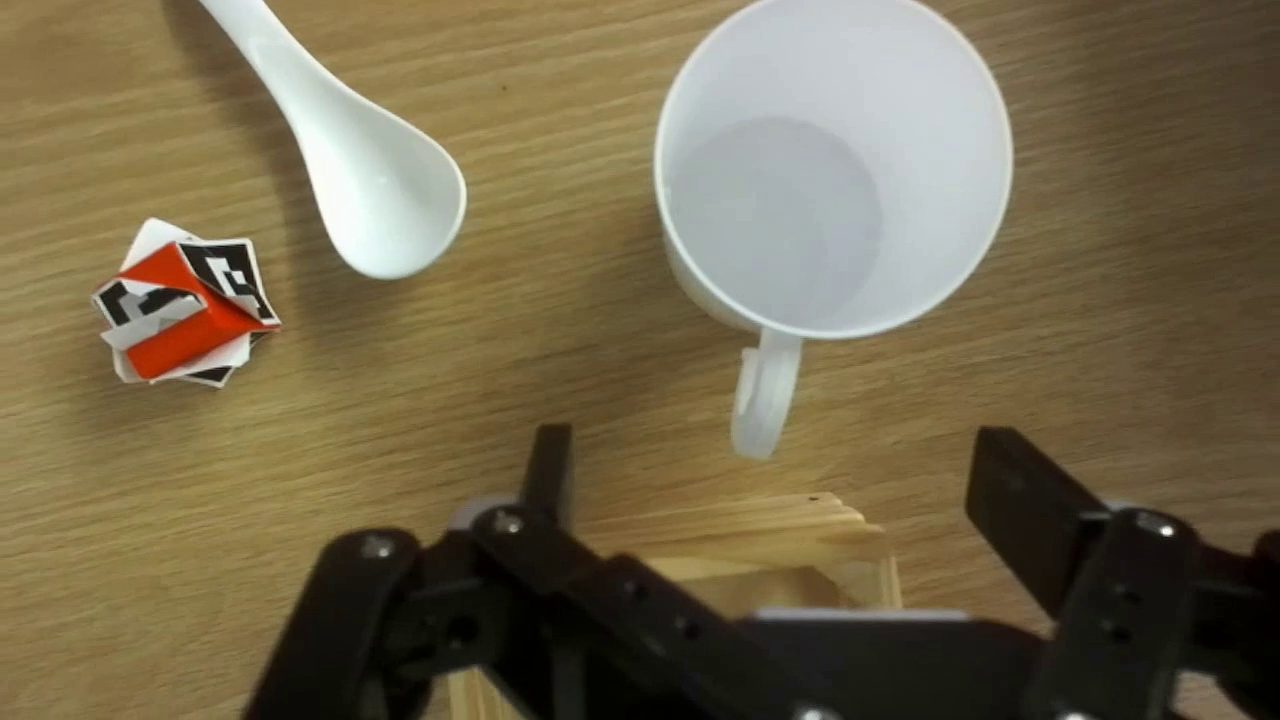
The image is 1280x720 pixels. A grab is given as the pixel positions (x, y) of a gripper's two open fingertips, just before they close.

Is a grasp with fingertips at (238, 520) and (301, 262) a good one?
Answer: No

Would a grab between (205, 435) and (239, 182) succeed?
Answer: Yes

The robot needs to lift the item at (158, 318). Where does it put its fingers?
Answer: [[214, 419], [224, 192]]

